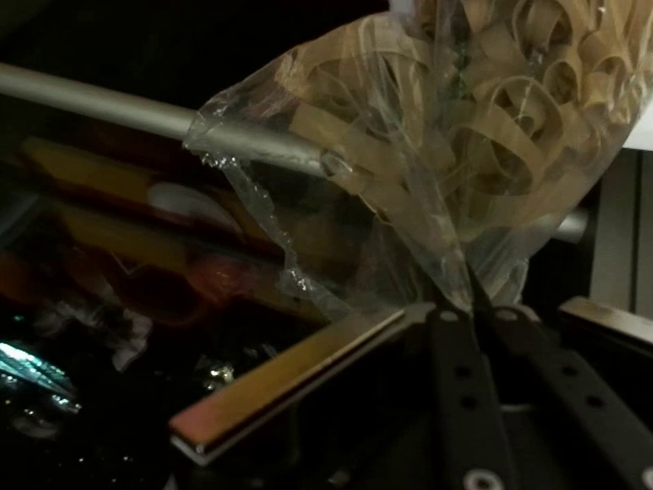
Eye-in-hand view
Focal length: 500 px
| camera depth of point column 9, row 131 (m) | 0.950 |
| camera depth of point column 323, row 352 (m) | 0.111 |
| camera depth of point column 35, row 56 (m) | 0.938 |
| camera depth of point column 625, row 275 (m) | 0.379 |
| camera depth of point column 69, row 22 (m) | 0.986 |
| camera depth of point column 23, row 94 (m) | 0.642 |
